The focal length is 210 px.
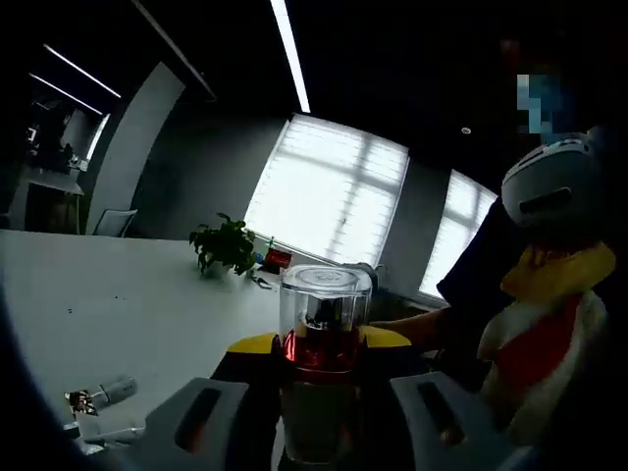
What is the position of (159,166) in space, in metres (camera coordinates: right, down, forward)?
(-2.806, -1.206, 2.708)

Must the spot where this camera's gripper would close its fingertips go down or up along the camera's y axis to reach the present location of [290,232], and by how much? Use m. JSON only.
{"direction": "up", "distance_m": 0.085}

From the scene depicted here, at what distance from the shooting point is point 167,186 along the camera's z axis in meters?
2.68

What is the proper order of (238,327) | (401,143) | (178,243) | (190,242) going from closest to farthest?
(238,327), (190,242), (178,243), (401,143)

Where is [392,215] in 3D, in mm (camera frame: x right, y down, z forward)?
(936, -244, 2487)

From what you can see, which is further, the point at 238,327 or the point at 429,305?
the point at 429,305

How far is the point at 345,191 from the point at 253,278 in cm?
172.6

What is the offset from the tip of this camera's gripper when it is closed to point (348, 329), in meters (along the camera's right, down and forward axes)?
(0.016, -0.009, -0.041)

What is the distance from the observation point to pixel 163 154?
2.72 metres

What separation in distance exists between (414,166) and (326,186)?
1.25 meters

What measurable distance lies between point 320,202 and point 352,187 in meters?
0.46

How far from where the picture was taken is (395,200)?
100.47 inches

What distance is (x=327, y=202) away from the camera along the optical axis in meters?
2.61

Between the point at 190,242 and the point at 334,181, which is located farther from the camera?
the point at 334,181

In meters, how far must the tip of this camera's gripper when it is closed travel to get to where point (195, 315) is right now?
0.67

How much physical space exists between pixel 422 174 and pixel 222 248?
102.11 inches

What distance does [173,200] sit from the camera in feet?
8.72

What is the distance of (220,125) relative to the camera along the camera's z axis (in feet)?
8.87

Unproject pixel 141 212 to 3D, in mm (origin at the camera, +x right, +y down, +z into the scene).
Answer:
(-3149, -397, 2674)

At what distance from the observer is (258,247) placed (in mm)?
2500

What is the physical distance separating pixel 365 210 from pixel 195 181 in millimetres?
2502

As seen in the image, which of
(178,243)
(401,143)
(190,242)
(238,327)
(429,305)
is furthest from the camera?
(401,143)

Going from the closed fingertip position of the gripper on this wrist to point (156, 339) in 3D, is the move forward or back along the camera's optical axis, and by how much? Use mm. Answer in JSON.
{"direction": "forward", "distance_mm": 245}

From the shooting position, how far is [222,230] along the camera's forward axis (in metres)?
1.01

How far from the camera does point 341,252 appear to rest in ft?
8.43

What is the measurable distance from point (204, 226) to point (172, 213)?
2.28 meters

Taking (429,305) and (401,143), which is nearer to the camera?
(429,305)
